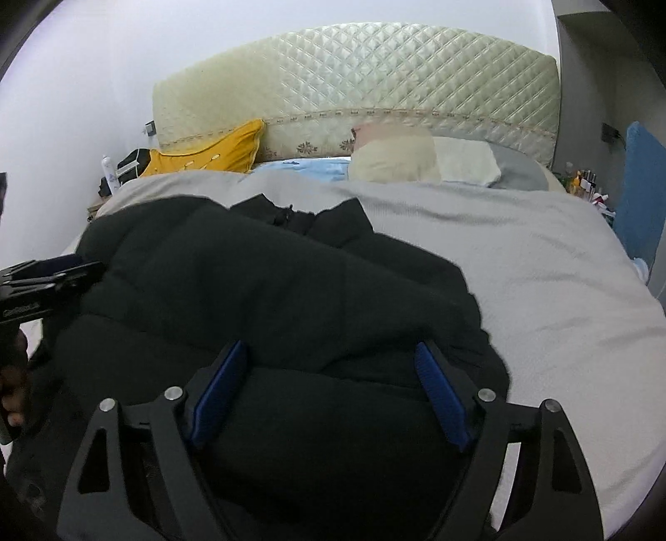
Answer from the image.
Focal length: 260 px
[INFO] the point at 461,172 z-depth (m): 0.529
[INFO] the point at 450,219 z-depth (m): 0.401
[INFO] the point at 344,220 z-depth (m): 0.339
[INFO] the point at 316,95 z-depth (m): 0.739
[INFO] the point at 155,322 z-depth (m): 0.134
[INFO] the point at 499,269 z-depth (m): 0.301
